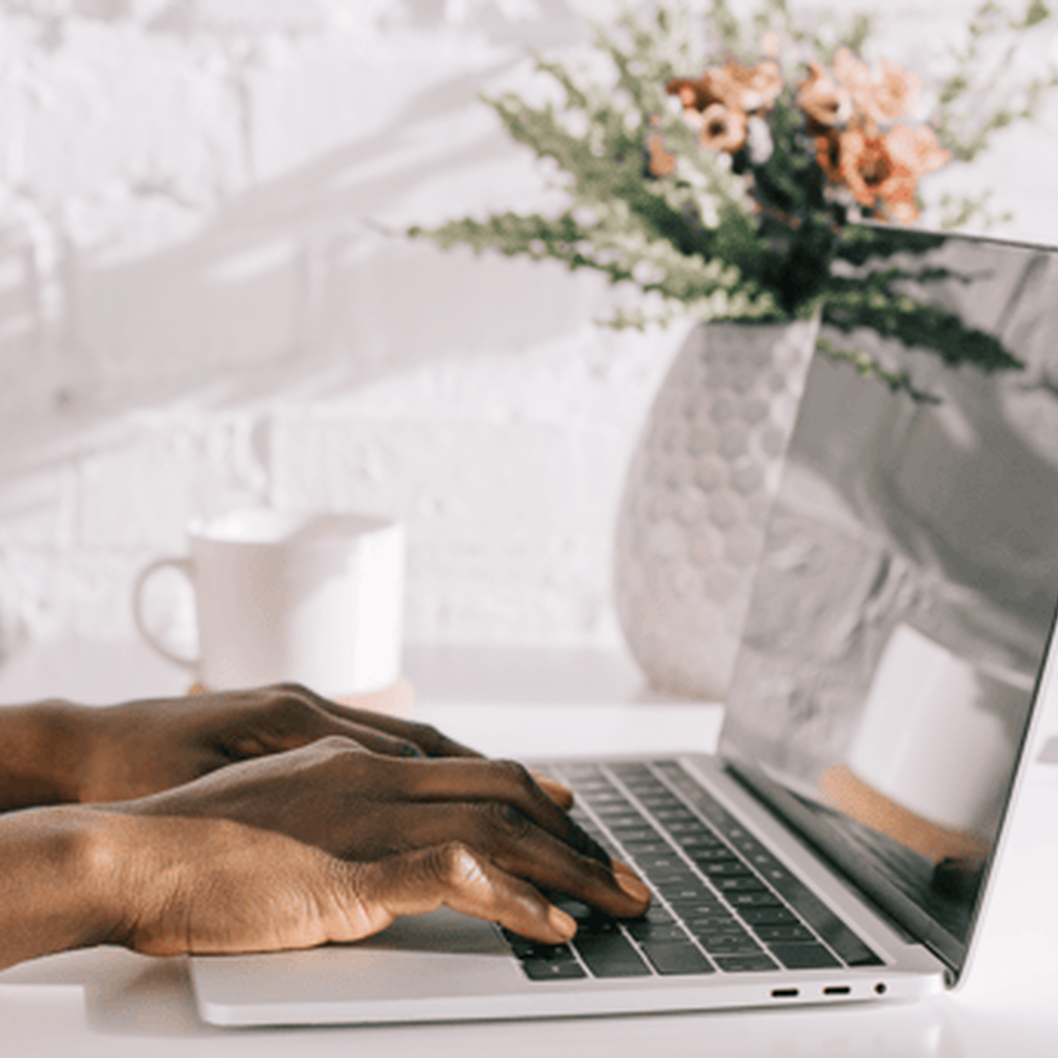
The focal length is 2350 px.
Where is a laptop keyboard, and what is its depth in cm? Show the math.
Position in the image: (688, 887)
Edges: (544, 771), (878, 961)
Size in the image = sqrt((878 - 544)^2 + (961 - 771)^2) = 384 px
True size ≈ 13.3 cm
Depth = focal length * true size / size in the image = 2350 * 13.3 / 384 = 81.4 cm
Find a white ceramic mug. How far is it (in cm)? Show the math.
Position in the image: (292, 599)
Edges: (133, 599), (403, 602)
Size in the image = sqrt((403 - 133)^2 + (602 - 599)^2) = 270 px
True size ≈ 11.8 cm
Depth = focal length * true size / size in the image = 2350 * 11.8 / 270 = 102.7 cm
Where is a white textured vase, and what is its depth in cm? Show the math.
Position in the image: (706, 498)
Edges: (657, 688), (749, 323)
Size in the image = sqrt((749 - 657)^2 + (688 - 323)^2) = 376 px
True size ≈ 17.3 cm
Depth = focal length * true size / size in the image = 2350 * 17.3 / 376 = 108.1 cm
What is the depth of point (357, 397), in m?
1.243
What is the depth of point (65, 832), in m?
0.762
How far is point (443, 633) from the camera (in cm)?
127.2
